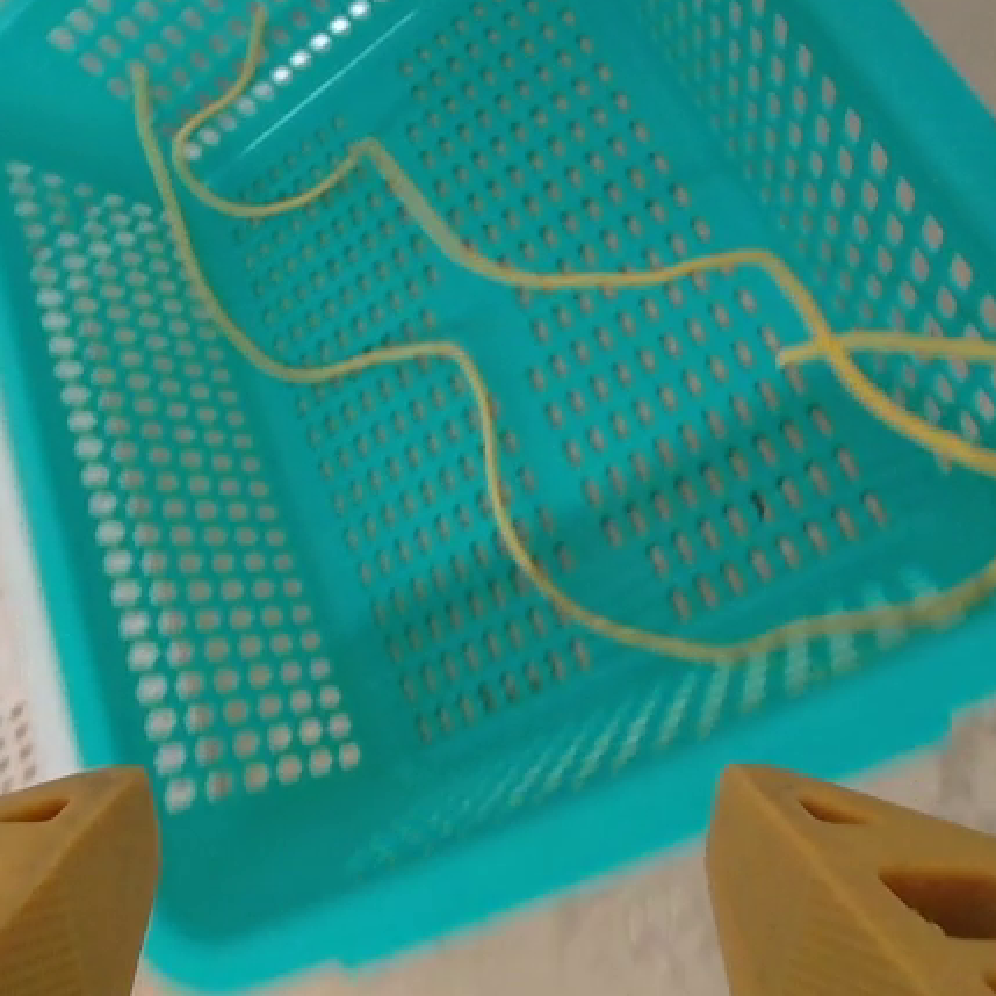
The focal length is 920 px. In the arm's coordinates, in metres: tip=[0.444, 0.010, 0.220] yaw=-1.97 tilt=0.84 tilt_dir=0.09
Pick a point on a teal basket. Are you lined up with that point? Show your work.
Teal basket: at (393, 753)
Spot straight below the gripper: (674, 762)
Offset right in the picture ≈ -0.122 m
Offset up in the picture ≈ -0.005 m
Picture right, in the arm's axes = (cos(yaw), sin(yaw)) = (cos(-1.97), sin(-1.97)) = (-0.389, -0.921)
Picture up, in the arm's axes = (-sin(yaw), cos(yaw)) = (0.921, -0.389)
Move = offset right × picture right + offset up × picture up = -0.122 × (-0.389, -0.921) + (-0.005) × (0.921, -0.389) = (0.043, 0.114) m
Goal = tip + move = (0.444, 0.010) + (0.043, 0.114) = (0.487, 0.124) m
Distance to move = √(0.043² + 0.114²) = 0.122 m
Lined up (within 0.02 m)? 0.122 ≥ 0.02, so no
